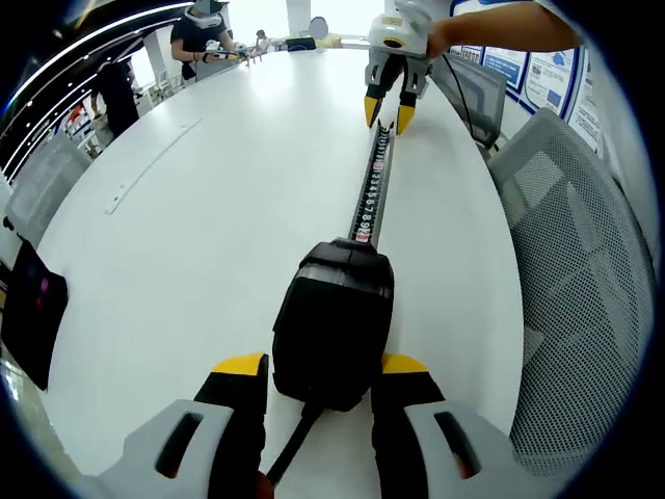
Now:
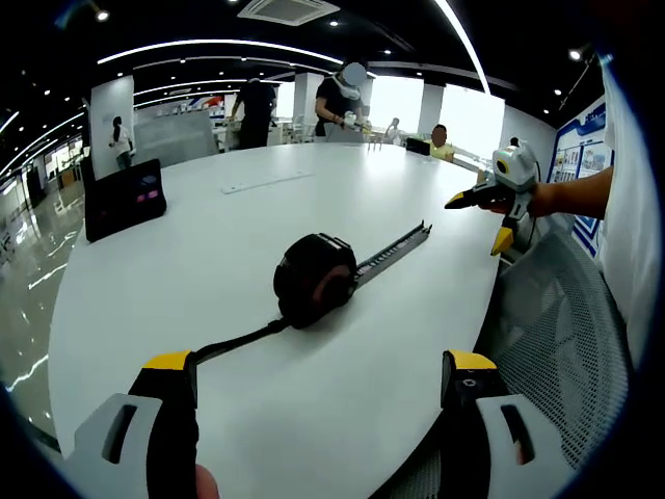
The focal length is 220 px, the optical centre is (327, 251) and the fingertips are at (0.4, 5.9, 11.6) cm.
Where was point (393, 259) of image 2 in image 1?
[384, 188]
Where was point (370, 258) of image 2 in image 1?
[357, 211]
